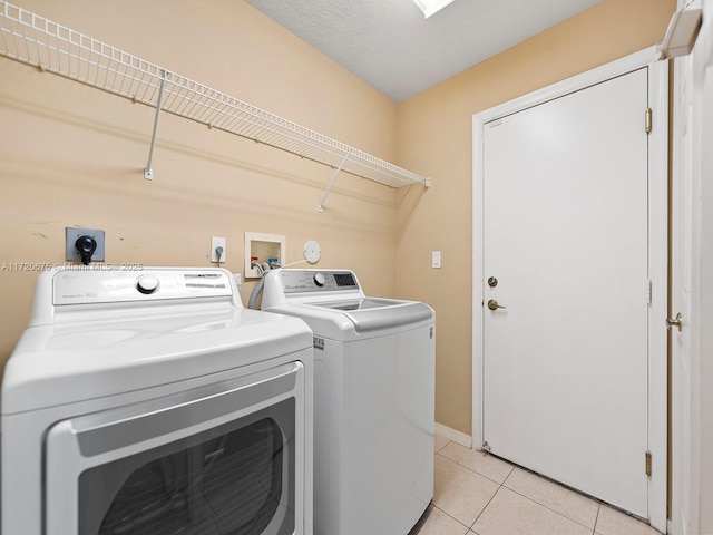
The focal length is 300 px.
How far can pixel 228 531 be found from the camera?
2.47 ft

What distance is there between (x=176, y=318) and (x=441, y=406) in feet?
6.22

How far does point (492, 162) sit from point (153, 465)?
2145 millimetres

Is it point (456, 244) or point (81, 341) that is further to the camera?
point (456, 244)

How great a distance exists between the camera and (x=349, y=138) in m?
2.12

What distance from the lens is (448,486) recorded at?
1.64m

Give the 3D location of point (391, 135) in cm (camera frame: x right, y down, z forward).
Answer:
(29, -111, 250)

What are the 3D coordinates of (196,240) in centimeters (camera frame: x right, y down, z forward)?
(-76, -13, 142)

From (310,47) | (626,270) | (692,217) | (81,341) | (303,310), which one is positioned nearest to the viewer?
(81,341)

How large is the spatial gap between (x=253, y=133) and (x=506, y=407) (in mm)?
2182

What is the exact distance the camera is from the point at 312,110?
6.20 ft

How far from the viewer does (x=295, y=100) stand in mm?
1799

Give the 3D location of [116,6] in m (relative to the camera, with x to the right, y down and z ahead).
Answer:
(-0.96, -1.04, 1.19)

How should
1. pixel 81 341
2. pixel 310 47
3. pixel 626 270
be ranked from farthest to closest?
pixel 310 47
pixel 626 270
pixel 81 341

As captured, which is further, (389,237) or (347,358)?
(389,237)

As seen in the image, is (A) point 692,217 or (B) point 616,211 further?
(B) point 616,211

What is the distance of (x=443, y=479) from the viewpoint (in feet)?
5.55

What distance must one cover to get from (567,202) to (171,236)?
6.67 feet

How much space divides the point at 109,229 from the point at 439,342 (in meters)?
2.02

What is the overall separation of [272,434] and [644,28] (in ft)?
7.72

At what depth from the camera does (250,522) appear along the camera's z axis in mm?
789

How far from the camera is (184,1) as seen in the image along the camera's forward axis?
1.37m

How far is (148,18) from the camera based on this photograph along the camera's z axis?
4.17 ft
